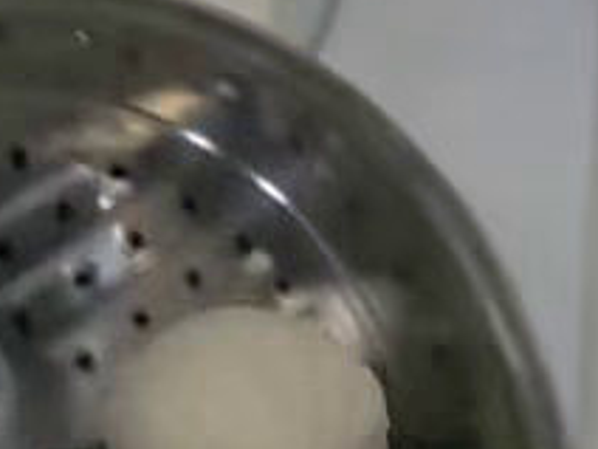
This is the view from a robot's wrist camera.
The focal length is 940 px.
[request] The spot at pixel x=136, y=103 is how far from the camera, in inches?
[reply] 12.8 in.
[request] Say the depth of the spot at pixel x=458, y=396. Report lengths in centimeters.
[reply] 30.9 cm.
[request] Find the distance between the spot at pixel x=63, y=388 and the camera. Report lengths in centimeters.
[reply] 29.4 cm.
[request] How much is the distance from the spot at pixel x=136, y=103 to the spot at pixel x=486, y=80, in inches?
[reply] 13.5 in.
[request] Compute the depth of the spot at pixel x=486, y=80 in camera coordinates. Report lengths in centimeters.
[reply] 61.5 cm.
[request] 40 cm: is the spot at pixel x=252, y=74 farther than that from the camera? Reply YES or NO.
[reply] NO.
